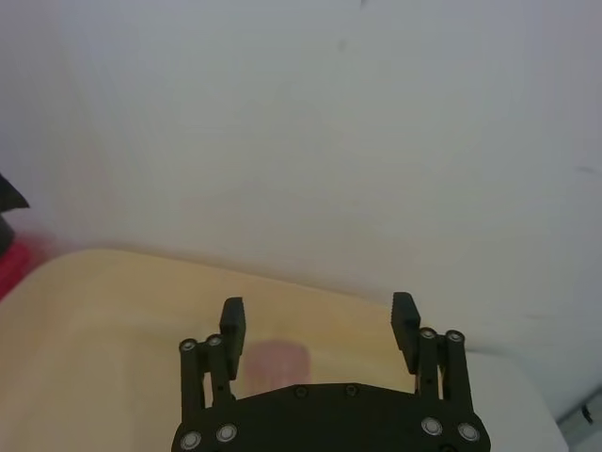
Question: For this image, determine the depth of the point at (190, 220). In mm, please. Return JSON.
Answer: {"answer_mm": 315}

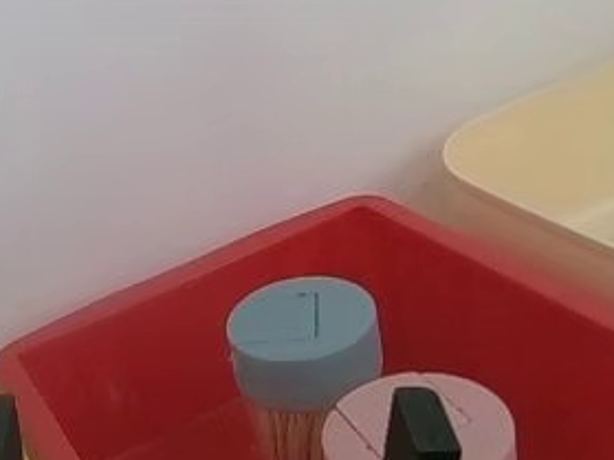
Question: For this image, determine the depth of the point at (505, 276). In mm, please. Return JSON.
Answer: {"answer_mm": 308}

